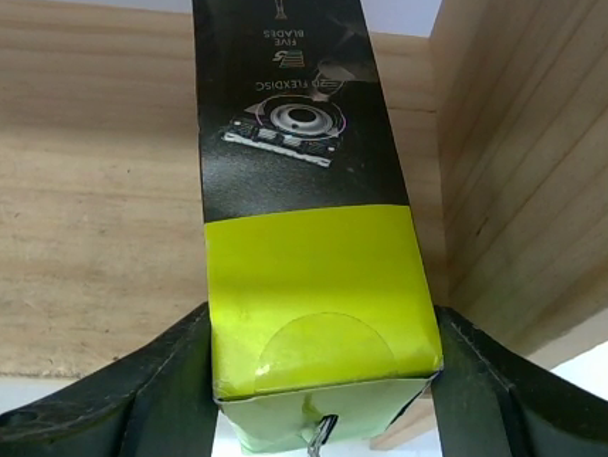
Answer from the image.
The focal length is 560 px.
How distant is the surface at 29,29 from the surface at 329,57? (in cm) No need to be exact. 20 cm
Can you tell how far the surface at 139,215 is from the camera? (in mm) 251 mm
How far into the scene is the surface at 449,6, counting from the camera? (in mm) 277 mm
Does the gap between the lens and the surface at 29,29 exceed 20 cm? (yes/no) yes
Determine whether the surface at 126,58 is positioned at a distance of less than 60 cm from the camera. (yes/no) yes
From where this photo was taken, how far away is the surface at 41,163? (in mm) 259 mm
